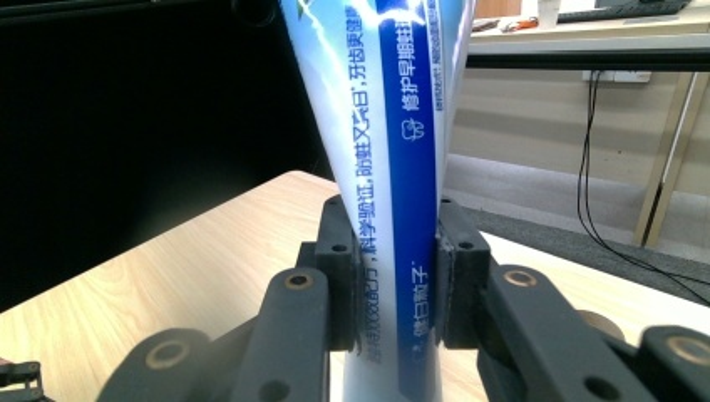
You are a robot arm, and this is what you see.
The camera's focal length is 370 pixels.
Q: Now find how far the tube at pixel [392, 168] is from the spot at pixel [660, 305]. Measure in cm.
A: 38.0 cm
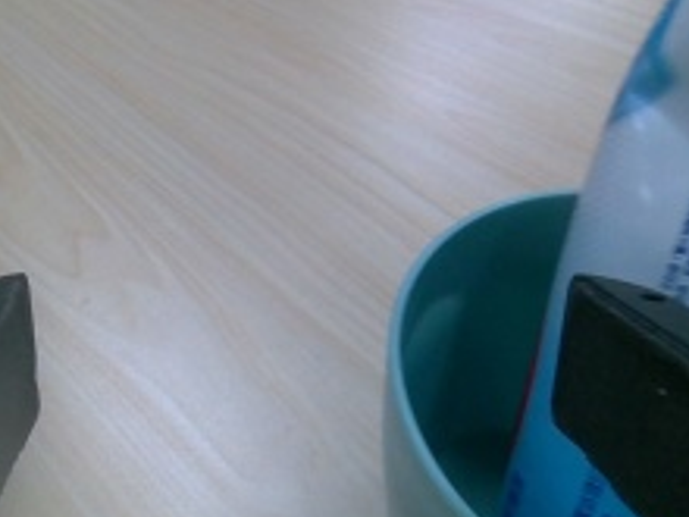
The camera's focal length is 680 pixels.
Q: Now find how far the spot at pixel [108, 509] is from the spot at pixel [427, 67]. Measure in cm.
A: 26.5 cm
